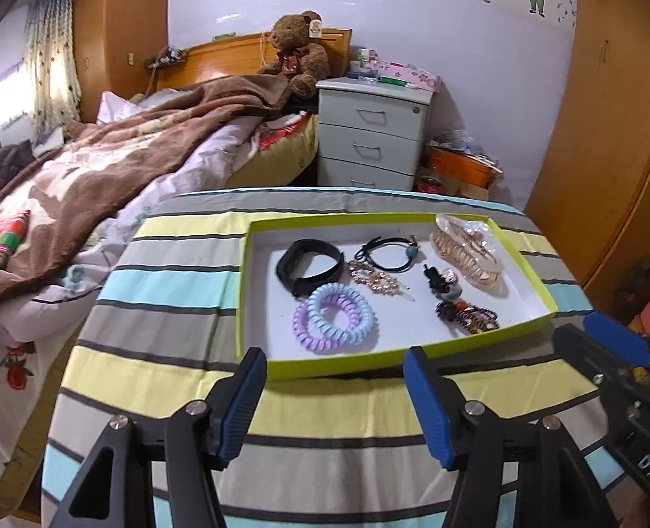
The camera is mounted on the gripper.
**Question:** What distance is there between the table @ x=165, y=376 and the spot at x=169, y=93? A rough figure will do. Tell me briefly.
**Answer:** Straight-line distance, the table @ x=165, y=376 to the spot at x=169, y=93: 1.89 m.

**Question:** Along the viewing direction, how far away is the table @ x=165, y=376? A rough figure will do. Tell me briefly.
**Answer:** The table @ x=165, y=376 lies at roughly 0.18 m from the camera.

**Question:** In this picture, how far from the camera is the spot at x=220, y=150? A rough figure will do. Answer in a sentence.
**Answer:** From the lens, the spot at x=220, y=150 is about 0.63 m away.

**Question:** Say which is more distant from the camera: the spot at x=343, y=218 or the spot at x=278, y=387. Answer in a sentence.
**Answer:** Of the spot at x=343, y=218 and the spot at x=278, y=387, the one with the larger depth is the spot at x=343, y=218.

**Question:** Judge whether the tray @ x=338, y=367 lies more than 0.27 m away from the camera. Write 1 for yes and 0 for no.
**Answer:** 0

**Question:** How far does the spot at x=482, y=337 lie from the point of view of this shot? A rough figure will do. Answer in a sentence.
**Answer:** From the viewpoint of this photo, the spot at x=482, y=337 is 0.18 m away.

